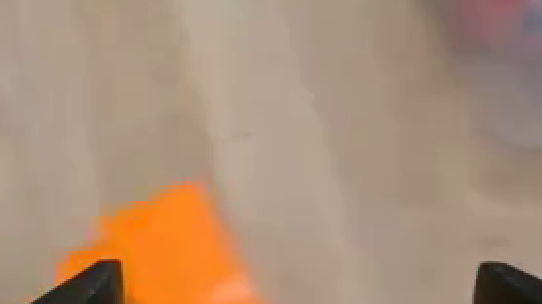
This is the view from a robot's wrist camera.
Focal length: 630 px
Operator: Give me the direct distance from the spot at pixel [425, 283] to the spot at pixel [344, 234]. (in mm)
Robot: 36
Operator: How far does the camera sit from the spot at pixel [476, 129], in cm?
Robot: 27.3
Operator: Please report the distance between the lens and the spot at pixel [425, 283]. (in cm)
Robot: 24.3
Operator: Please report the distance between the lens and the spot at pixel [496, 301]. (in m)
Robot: 0.100
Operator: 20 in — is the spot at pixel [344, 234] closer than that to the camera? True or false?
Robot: True.
